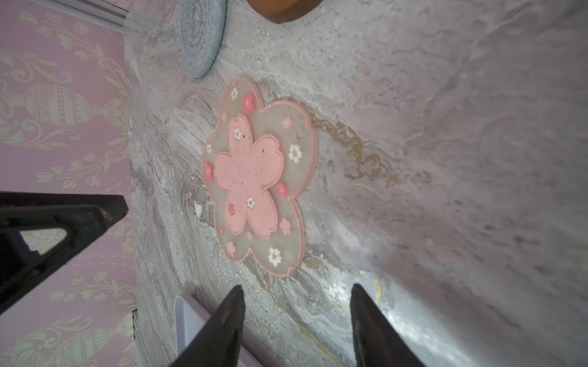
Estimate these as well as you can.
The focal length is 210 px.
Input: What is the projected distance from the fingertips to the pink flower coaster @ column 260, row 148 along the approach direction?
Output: About 0.094 meters, forward only.
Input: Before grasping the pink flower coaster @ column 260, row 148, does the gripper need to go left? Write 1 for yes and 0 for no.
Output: 1
